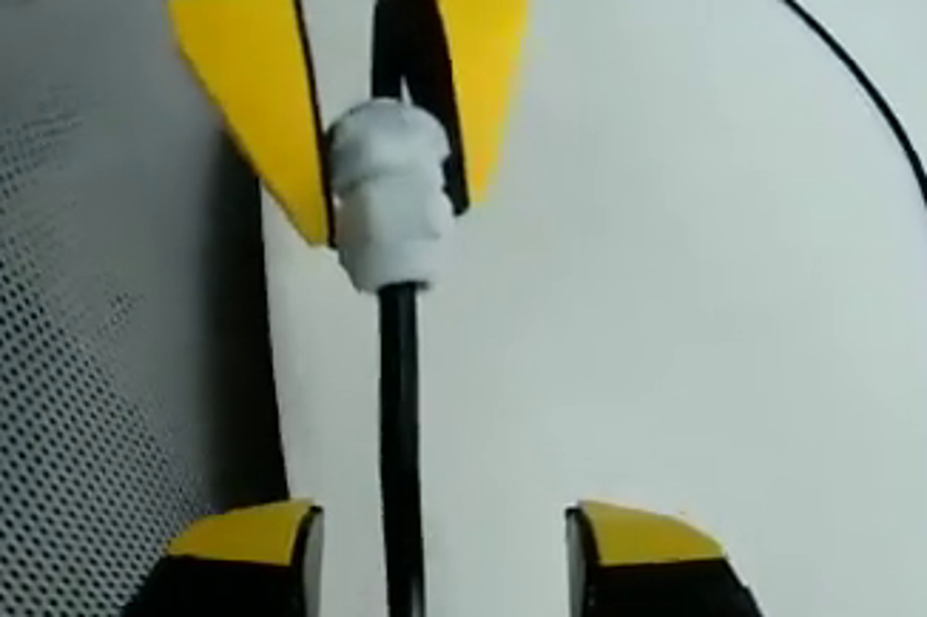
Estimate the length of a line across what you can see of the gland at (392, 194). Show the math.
Real span ≈ 2.0 cm
Edges: (334, 199), (445, 190)
Apparent span = √((445 - 334)² + (199 - 190)²) = 111 px
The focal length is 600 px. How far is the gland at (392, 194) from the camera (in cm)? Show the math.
Depth = focal length · real span / apparent span = 600 · 2.0 / 111 = 10.8 cm
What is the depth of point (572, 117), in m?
0.283
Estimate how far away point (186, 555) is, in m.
0.083
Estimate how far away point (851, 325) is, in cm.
23.7
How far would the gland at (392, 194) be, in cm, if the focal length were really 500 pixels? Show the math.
Depth = focal length · real span / apparent span = 500 · 2.0 / 111 = 9.0 cm
